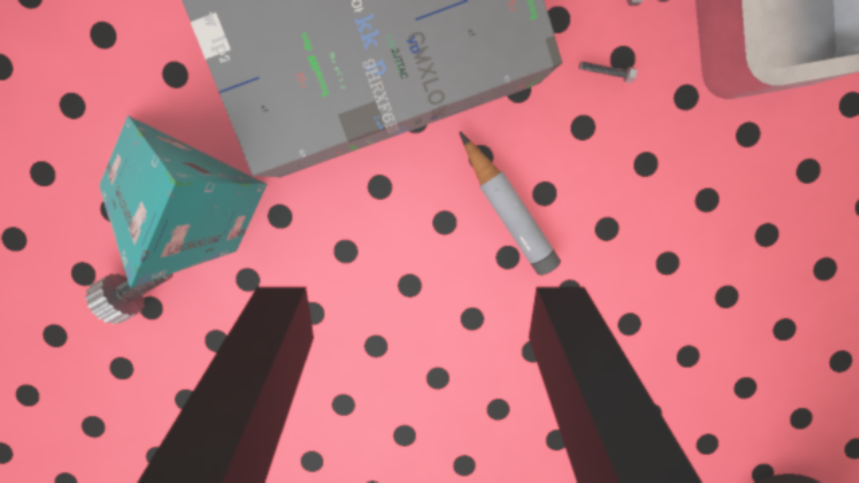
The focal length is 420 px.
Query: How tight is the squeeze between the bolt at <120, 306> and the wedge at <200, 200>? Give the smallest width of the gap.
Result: 2 centimetres.
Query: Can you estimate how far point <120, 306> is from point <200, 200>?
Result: 11 centimetres.
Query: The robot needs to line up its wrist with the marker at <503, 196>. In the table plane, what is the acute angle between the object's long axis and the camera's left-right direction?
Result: 56°.
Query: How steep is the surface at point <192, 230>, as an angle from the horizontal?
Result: 90°.
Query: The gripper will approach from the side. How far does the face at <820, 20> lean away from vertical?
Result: 90°.
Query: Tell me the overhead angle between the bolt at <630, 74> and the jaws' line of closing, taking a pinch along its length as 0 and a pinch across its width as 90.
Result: 10°.
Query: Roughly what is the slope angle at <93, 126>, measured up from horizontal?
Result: 0°.
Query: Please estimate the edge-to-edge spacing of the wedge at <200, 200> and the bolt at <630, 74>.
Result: 20 centimetres.
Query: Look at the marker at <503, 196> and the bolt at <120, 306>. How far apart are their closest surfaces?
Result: 19 centimetres.
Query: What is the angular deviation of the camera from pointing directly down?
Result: 7°.
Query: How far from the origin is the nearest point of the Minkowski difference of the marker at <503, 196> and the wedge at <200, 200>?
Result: 12 centimetres.
